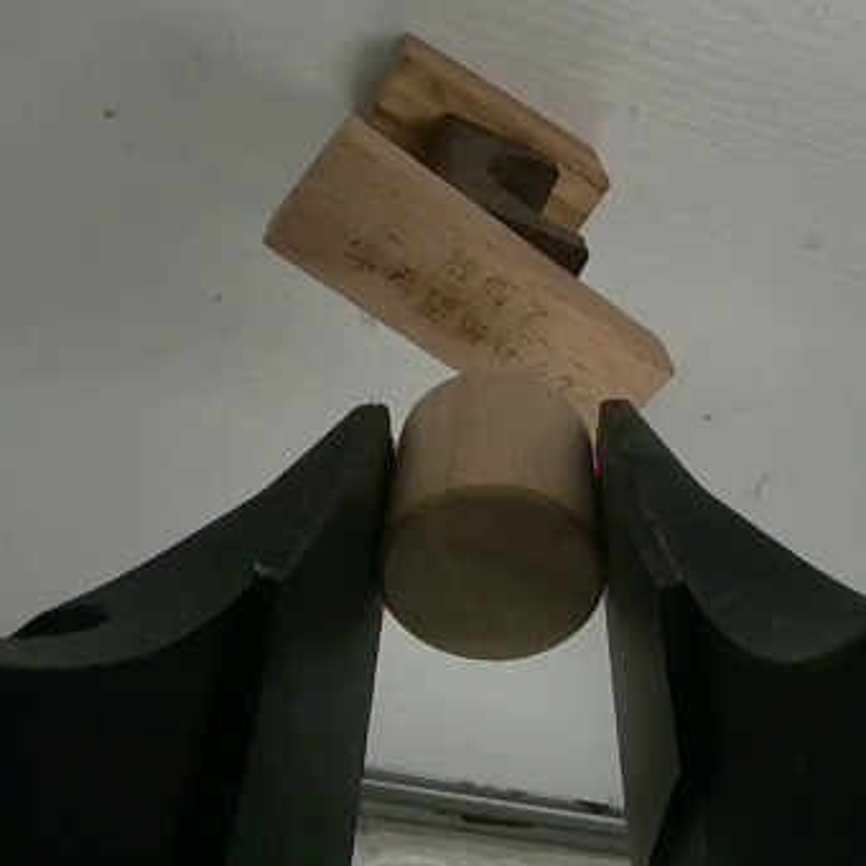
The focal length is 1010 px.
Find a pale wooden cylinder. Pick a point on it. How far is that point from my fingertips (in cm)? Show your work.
Where the fingertips would meet: pixel (496, 423), depth ≈ 14.9 cm
Pale wooden cylinder: pixel (490, 559), depth ≈ 12.7 cm
Ahead = object depth − fingertip depth = 12.7 − 14.9 = -2.2 cm
Right of the fingertips ≈ 0.0 cm
Down from the fingertips ≈ 1.4 cm
Straight-line distance = √(ahead² + right² + down²) = √((-2.2)² + 0.0² + 1.4²) = 2.6 cm
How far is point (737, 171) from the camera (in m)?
0.282
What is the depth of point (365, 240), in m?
0.171
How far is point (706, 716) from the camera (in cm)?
6.2
